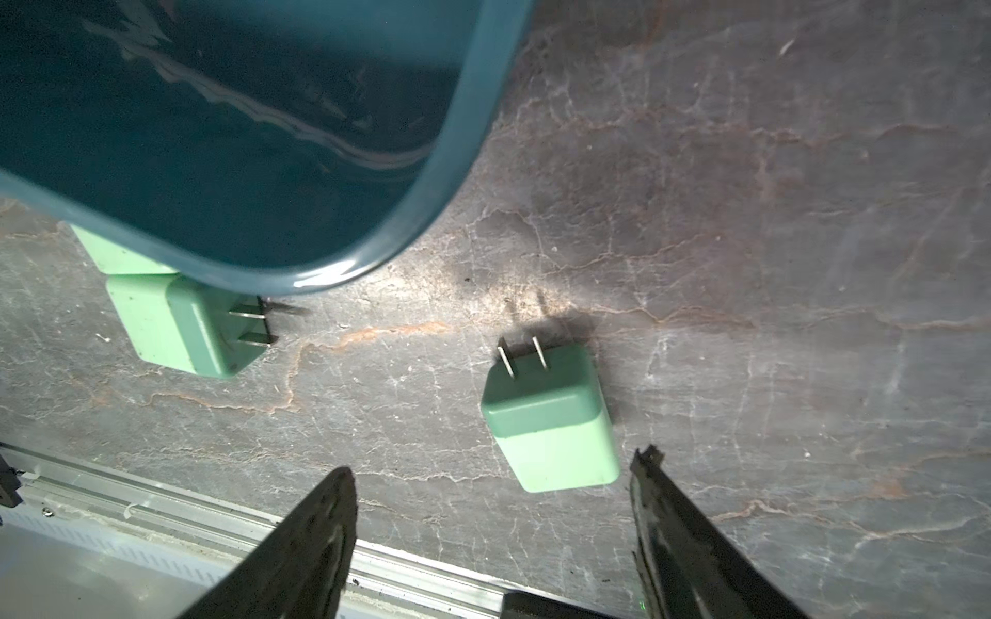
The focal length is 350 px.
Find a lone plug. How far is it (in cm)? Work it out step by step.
Position in the image: (552, 423)
Endpoints: (489, 429), (605, 403)
Size in pixels = √((605 − 489)² + (429 − 403)²) = 119 px
Actual size ≈ 4.2 cm
Distance = focal length × actual size ÷ size in pixels = 350 × 4.2 ÷ 119 = 12.4 cm
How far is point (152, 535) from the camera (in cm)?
28.3
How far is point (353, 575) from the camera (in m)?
0.254
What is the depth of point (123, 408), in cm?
21.6
